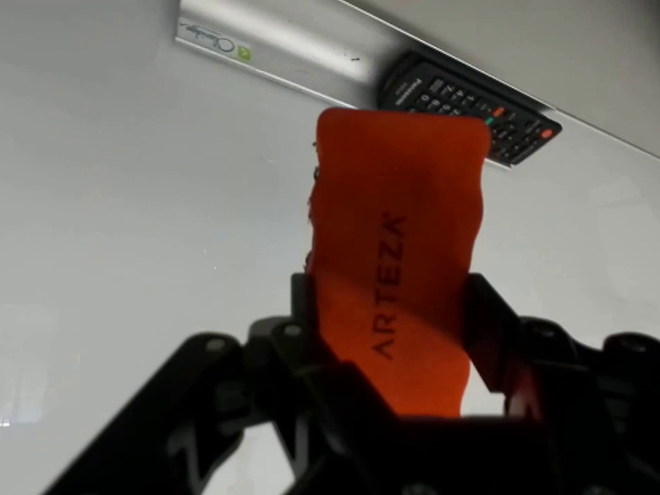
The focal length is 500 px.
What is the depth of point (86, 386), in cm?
32.8
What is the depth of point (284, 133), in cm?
35.9
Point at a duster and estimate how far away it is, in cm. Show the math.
Position in the image: (398, 179)
Endpoints: (311, 256), (468, 268)
Apparent span = sqrt((468 - 311)**2 + (268 - 256)**2) = 157 px
Physical span ~ 4.9 cm
Distance from the camera = focal length * physical span / apparent span = 500 * 4.9 / 157 = 15.6 cm
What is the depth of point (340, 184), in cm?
15.6
